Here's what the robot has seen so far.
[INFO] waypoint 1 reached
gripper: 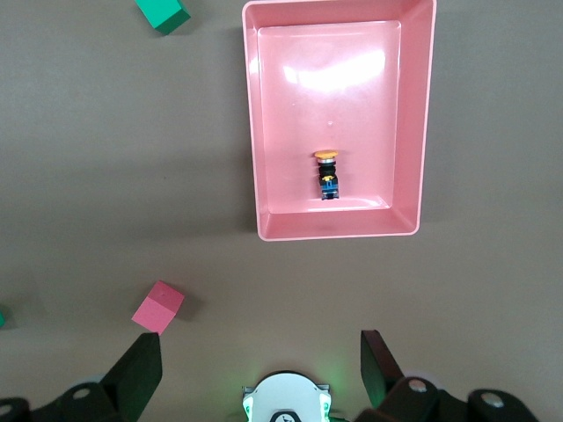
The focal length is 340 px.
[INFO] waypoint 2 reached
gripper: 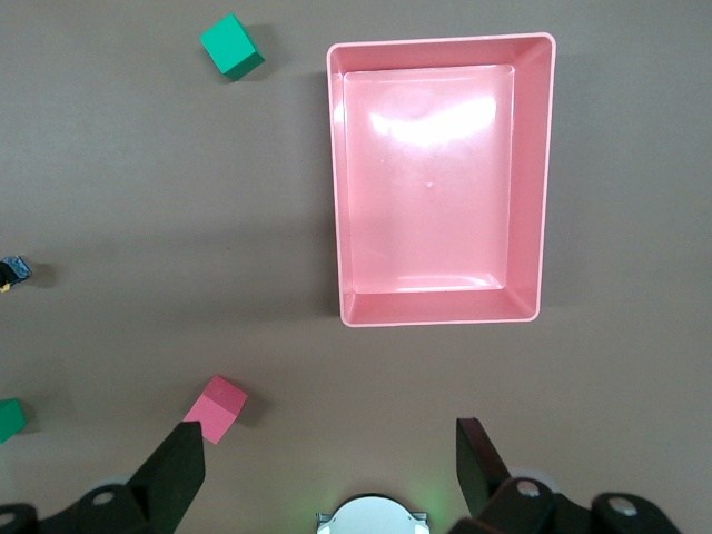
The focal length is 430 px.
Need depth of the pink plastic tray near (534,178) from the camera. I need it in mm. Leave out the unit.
506
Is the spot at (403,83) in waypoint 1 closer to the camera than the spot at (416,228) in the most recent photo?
Yes.
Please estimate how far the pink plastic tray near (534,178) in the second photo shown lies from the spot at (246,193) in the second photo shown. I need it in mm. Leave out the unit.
371
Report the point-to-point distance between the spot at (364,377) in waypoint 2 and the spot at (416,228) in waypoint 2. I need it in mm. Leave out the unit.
241
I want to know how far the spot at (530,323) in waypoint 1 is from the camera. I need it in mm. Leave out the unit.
672
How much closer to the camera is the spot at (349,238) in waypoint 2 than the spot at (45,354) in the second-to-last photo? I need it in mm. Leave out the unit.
105
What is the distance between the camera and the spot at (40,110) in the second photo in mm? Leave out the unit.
568
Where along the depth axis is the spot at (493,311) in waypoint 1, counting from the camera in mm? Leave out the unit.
665
